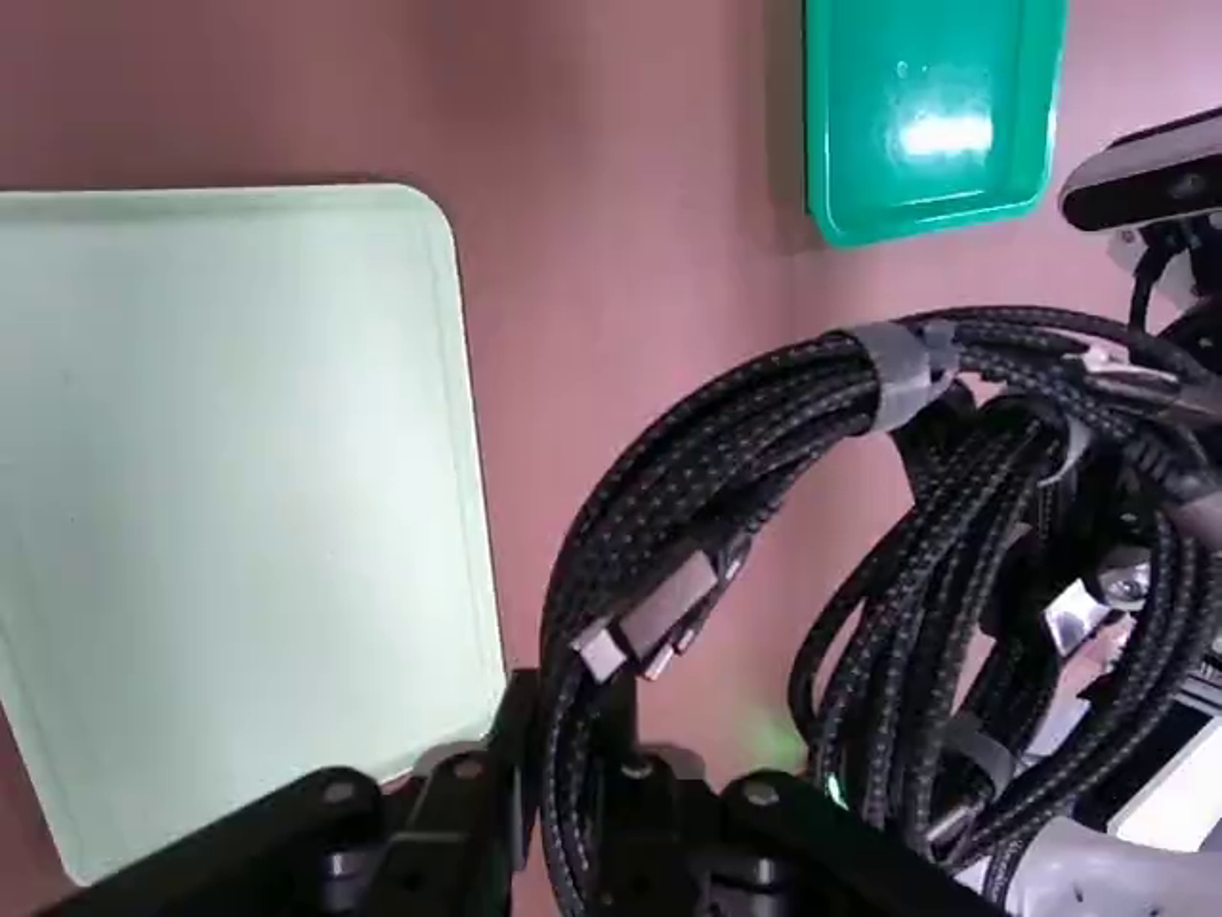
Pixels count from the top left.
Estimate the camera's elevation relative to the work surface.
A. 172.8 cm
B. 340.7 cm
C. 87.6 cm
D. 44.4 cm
D. 44.4 cm
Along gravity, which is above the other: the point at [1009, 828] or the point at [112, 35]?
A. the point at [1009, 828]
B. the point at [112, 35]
A. the point at [1009, 828]
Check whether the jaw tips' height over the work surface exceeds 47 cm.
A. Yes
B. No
B. No
